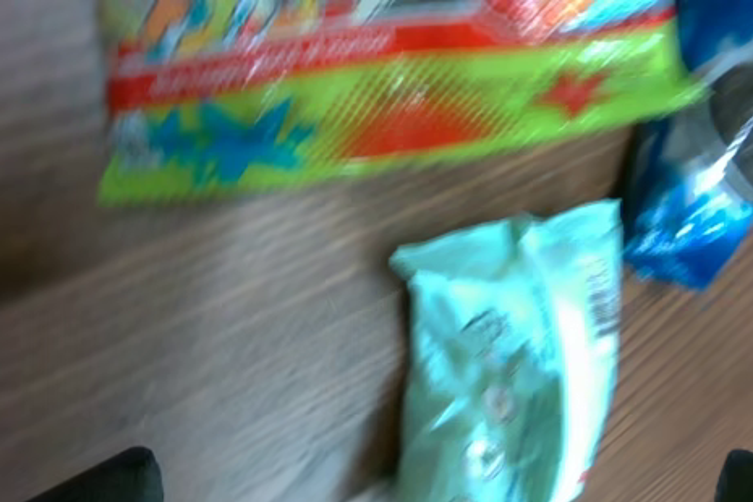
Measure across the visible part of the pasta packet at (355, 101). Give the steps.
Real size ~ 13.6 cm
Opposite edges: (109, 101), (690, 101)
Size in pixels = 690 - 109 = 581 px
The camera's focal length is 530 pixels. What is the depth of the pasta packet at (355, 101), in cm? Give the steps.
Distance from the camera = focal length * real size / size in pixels = 530 * 13.6 / 581 = 12.4 cm
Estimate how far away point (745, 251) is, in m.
0.25
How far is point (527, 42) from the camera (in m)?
0.12
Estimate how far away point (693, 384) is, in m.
0.26
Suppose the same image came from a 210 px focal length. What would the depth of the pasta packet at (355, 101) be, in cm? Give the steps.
Distance from the camera = focal length * real size / size in pixels = 210 * 13.6 / 581 = 4.9 cm
